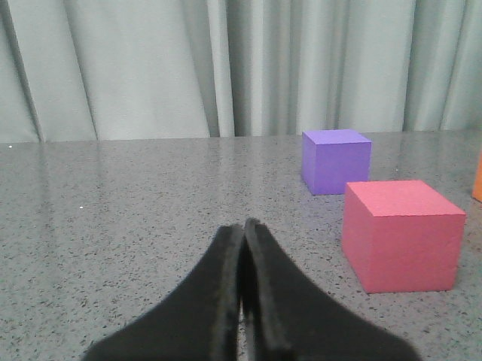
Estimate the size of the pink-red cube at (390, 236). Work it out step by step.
Actual size ~ 8.6 cm
Edges: (342, 236), (462, 236)
Size in pixels = 462 - 342 = 120 px
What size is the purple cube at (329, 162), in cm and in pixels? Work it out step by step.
Actual size ~ 7.8 cm
Edges: (302, 162), (369, 162)
Size in pixels = 369 - 302 = 67 px
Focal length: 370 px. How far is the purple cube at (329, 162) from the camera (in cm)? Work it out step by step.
Depth = focal length * actual size / size in pixels = 370 * 7.8 / 67 = 43.1 cm
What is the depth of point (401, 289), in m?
0.253
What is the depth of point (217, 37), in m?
0.606
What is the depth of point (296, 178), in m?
0.461
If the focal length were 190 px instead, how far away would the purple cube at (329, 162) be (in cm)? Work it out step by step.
Depth = focal length * actual size / size in pixels = 190 * 7.8 / 67 = 22.1 cm
